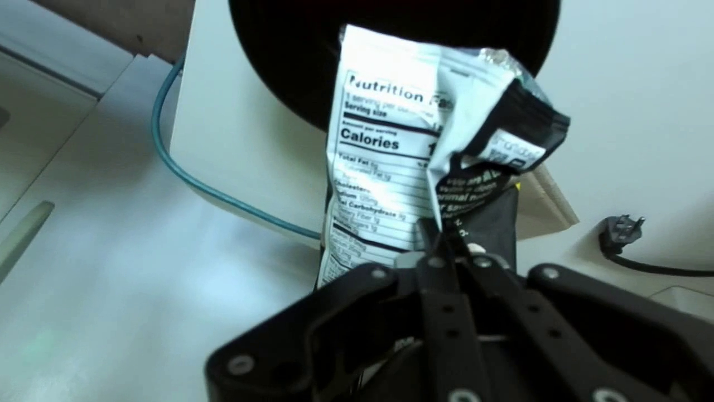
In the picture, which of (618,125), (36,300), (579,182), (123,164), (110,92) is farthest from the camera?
(110,92)

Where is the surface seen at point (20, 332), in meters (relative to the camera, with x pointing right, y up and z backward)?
(-0.685, -0.262, -0.829)

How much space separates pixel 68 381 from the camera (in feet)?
2.719

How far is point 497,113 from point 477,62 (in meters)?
0.018

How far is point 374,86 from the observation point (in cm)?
14.4

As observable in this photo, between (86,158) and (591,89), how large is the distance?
1115 millimetres

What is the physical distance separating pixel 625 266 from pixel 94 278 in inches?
39.66

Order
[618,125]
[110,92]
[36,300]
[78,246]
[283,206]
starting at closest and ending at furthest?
1. [618,125]
2. [283,206]
3. [36,300]
4. [78,246]
5. [110,92]

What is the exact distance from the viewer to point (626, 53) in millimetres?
264

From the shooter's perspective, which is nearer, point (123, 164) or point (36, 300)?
point (36, 300)

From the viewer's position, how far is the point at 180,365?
36.34 inches

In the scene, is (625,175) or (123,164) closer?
(625,175)

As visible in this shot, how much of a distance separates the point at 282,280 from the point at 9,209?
24.81 inches

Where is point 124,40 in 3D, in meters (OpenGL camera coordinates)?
(-0.741, 0.512, -1.292)

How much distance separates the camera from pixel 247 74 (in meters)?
0.338

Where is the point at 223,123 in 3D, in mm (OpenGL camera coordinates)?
(-130, 76, -391)

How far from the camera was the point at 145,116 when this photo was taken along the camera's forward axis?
1.135 meters

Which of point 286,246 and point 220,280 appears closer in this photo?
point 220,280

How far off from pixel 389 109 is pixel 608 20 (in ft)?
0.628

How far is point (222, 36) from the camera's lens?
1.029 ft

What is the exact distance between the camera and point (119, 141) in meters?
1.072

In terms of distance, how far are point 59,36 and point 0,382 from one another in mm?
915

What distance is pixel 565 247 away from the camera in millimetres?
452
